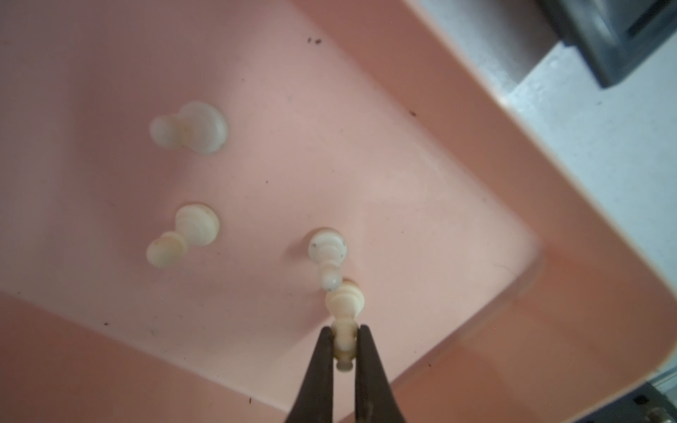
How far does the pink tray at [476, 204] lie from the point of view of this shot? Looks like 0.096 m.
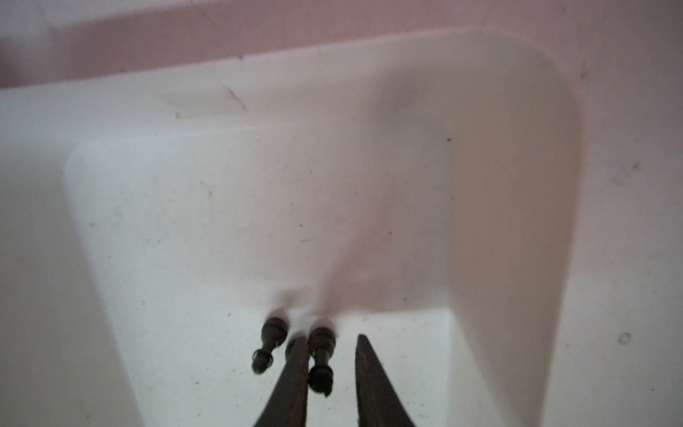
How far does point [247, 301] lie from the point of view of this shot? Looks like 0.112 m.
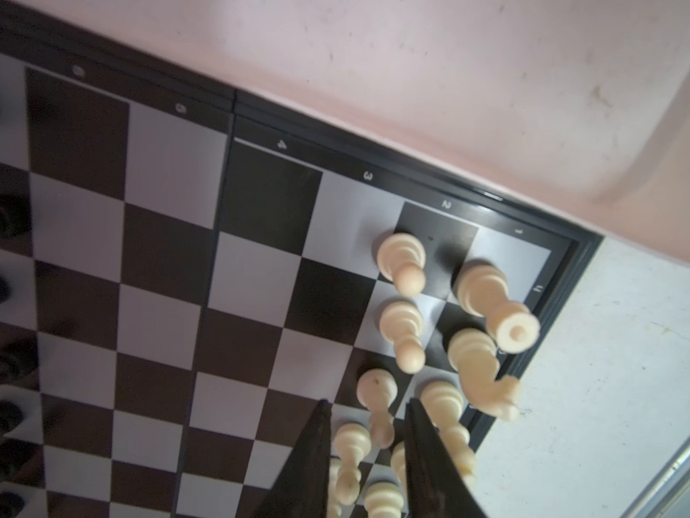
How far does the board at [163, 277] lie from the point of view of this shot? Looks like 0.104 m.
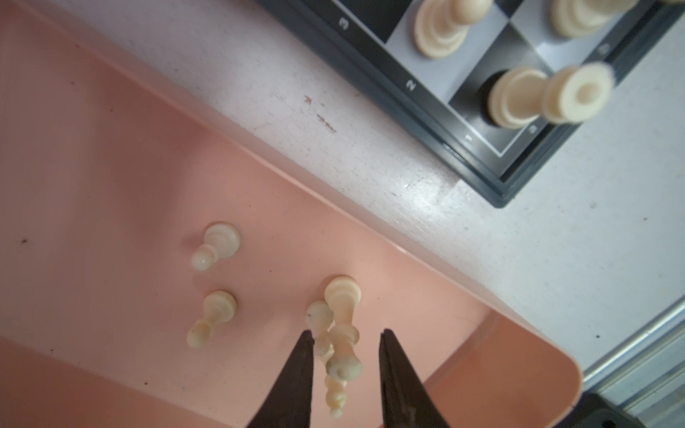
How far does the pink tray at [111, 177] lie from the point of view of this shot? Looks like 0.105 m.
